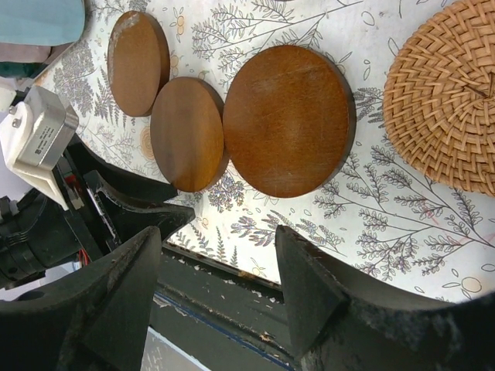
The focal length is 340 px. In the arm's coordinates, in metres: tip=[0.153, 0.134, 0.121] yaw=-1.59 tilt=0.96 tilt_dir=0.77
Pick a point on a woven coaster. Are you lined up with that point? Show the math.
Woven coaster: pixel (463, 102)
Where the gripper would land, going straight down: (342, 184)
Gap right in the image ~ 0.063 m
Gap up in the image ~ 0.054 m
Image right, in the arm's axes = (cos(yaw), sin(yaw)) = (cos(-1.59), sin(-1.59)) = (-0.019, -1.000)
Image up, in the arm's axes = (-sin(yaw), cos(yaw)) = (1.000, -0.019)
Move = gap right * image right + gap up * image up = 0.063 * (-0.019, -1.000) + 0.054 * (1.000, -0.019) = (0.053, -0.064) m
Goal = tip + move = (0.153, 0.134) + (0.053, -0.064) = (0.206, 0.070) m
Length of the move = sqrt(0.053**2 + (-0.064)**2) = 0.083 m
Lined up (within 0.02 m)? 0.083 >= 0.02, so no
